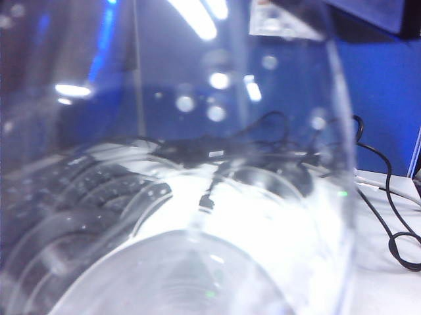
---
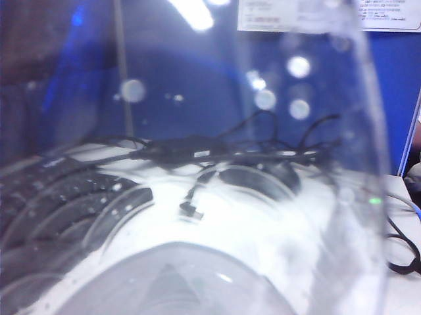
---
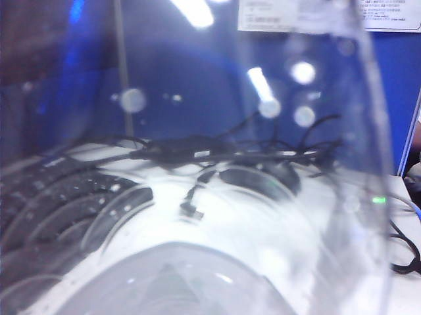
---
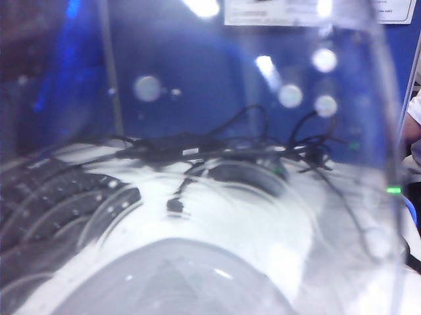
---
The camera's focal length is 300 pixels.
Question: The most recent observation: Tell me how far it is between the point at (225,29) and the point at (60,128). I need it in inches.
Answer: 14.1

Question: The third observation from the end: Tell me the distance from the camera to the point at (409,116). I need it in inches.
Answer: 19.1

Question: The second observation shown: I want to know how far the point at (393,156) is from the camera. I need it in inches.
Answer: 20.4

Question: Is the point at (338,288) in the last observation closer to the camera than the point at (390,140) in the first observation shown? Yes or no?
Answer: Yes.

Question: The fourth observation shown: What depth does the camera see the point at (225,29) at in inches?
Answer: 22.0

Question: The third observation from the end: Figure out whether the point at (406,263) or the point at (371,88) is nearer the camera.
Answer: point at (406,263)

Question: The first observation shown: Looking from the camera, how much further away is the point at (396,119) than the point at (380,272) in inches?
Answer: 7.8

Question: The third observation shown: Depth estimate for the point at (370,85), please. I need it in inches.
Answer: 20.1

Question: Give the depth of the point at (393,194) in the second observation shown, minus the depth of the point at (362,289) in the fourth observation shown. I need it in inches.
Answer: 6.5

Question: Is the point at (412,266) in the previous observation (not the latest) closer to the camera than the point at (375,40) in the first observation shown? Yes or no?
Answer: Yes.

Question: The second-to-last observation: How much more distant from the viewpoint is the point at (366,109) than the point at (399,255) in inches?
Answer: 7.0

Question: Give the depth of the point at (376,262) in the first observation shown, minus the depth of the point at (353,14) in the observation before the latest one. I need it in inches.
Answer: -6.2

